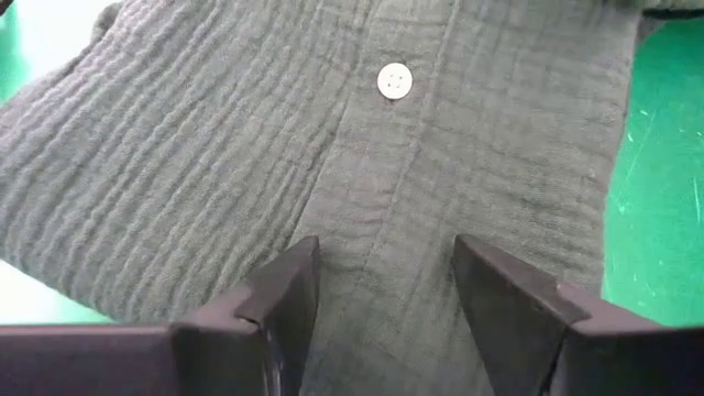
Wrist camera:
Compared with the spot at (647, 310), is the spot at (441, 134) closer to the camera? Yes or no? yes
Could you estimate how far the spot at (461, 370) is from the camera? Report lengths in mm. 96 mm
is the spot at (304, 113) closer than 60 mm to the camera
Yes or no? no
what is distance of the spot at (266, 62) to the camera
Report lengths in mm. 120 mm
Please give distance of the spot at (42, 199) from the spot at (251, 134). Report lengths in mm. 64 mm
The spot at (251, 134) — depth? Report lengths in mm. 113 mm
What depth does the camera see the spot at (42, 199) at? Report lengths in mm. 104 mm
